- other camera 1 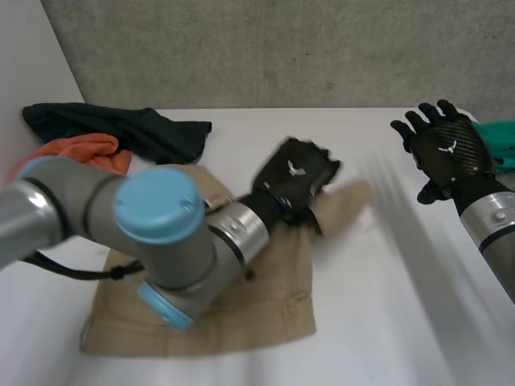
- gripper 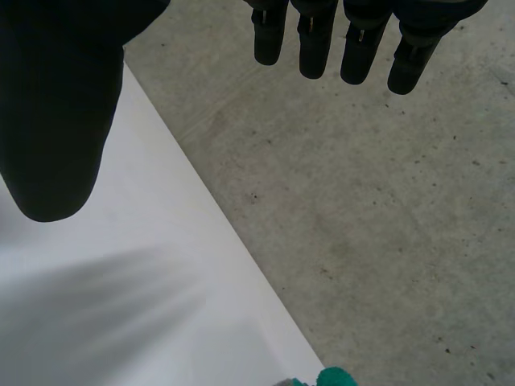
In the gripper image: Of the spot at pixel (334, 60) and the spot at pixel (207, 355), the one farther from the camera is the spot at pixel (334, 60).
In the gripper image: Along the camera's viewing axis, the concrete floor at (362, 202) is 23.9 inches out.
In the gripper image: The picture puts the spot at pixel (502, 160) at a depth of 21.6 inches.
